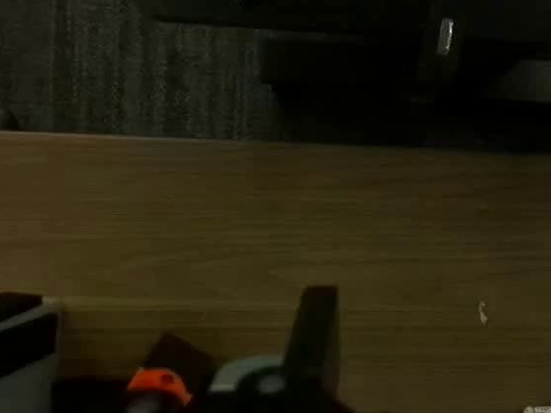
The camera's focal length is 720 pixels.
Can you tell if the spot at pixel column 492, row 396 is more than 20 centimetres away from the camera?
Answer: yes
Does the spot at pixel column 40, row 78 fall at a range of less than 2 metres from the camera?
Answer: yes
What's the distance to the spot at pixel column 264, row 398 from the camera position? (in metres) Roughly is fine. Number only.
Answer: 0.11
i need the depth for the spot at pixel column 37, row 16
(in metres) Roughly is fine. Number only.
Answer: 1.28
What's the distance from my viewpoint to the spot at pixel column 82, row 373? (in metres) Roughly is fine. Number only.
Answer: 0.56
